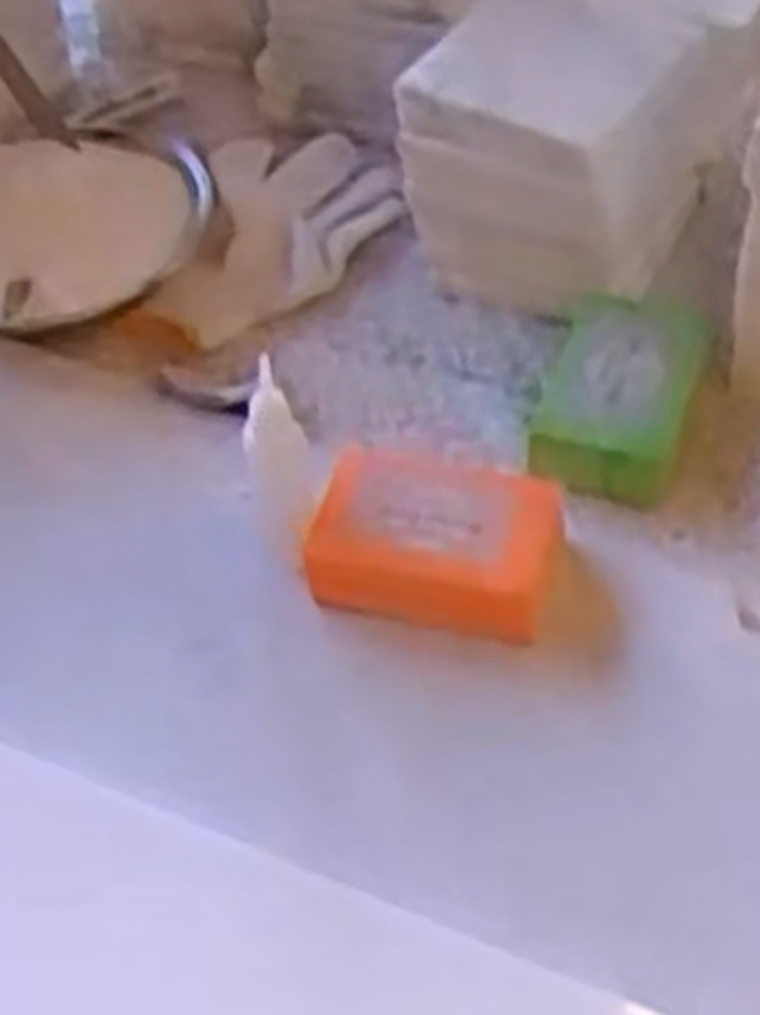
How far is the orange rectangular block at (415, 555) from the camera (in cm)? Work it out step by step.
Edges: (310, 517), (558, 567)
Physical size ≈ 10.1 cm
Size in the image = √((558 − 310)² + (567 − 517)²) = 253 px
Focal length ≈ 1700 px
Distance = focal length × physical size ÷ size in the image = 1700 × 10.1 ÷ 253 = 67.9 cm
